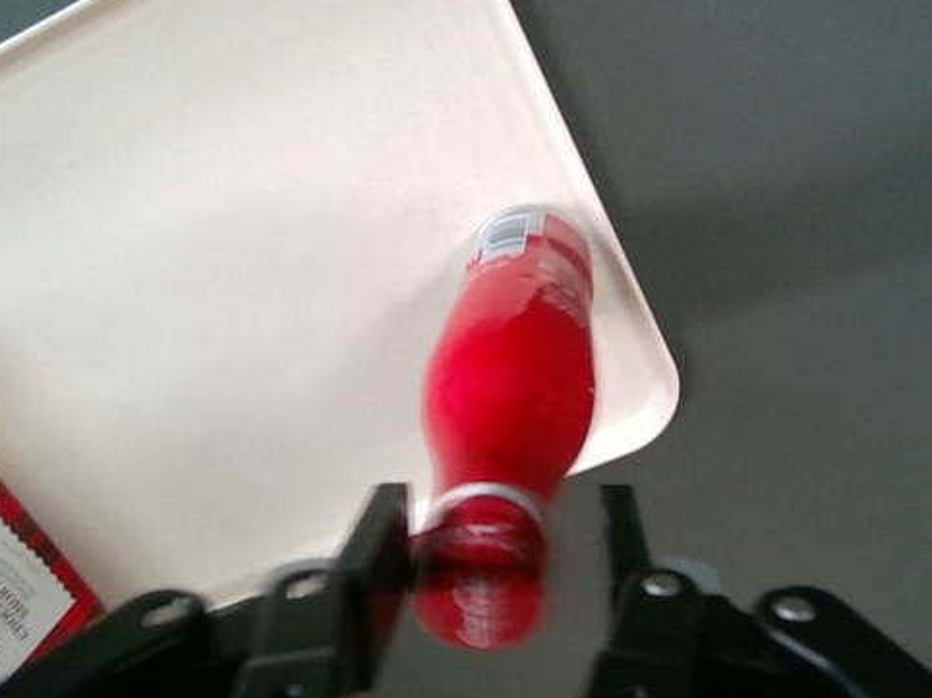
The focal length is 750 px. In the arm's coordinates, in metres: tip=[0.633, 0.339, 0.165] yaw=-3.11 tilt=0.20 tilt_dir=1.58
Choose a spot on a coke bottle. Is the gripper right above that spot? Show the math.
Coke bottle: pixel (507, 381)
Where the gripper would land: (493, 523)
Error right in the image ≈ 0.001 m
Error up in the image ≈ 0.013 m
Image right, in the arm's axes = (cos(yaw), sin(yaw)) = (cos(-3.11), sin(-3.11)) = (-1.000, -0.032)
Image up, in the arm's axes = (-sin(yaw), cos(yaw)) = (0.032, -1.000)
Move = error right × image right + error up × image up = 0.001 × (-1.000, -0.032) + 0.013 × (0.032, -1.000) = (-0.001, -0.013) m
New position = tip + move = (0.633, 0.339) + (-0.001, -0.013) = (0.632, 0.326) m
Distance to move = √((-0.001)² + (-0.013)²) = 0.013 m
Lined up (within 0.02 m)? 0.013 < 0.02, so yes
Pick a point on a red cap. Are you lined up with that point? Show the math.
Red cap: pixel (478, 590)
Where the gripper would land: (493, 523)
Error right in the image ≈ -0.003 m
Error up in the image ≈ -0.005 m
Image right, in the arm's axes = (cos(yaw), sin(yaw)) = (cos(-3.11), sin(-3.11)) = (-1.000, -0.032)
Image up, in the arm's axes = (-sin(yaw), cos(yaw)) = (0.032, -1.000)
Move = error right × image right + error up × image up = -0.003 × (-1.000, -0.032) + (-0.005) × (0.032, -1.000) = (0.003, 0.005) m
New position = tip + move = (0.633, 0.339) + (0.003, 0.005) = (0.636, 0.344) m
Distance to move = √(0.003² + 0.005²) = 0.006 m
Lined up (within 0.02 m)? 0.006 < 0.02, so yes
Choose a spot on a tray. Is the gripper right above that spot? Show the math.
Tray: pixel (203, 198)
Where the gripper would land: (493, 523)
Error right in the image ≈ -0.131 m
Error up in the image ≈ 0.031 m
Image right, in the arm's axes = (cos(yaw), sin(yaw)) = (cos(-3.11), sin(-3.11)) = (-1.000, -0.032)
Image up, in the arm's axes = (-sin(yaw), cos(yaw)) = (0.032, -1.000)
Move = error right × image right + error up × image up = -0.131 × (-1.000, -0.032) + 0.031 × (0.032, -1.000) = (0.132, -0.027) m
New position = tip + move = (0.633, 0.339) + (0.132, -0.027) = (0.765, 0.312) m
Distance to move = √(0.132² + (-0.027)²) = 0.135 m
Lined up (within 0.02 m)? 0.135 ≥ 0.02, so no
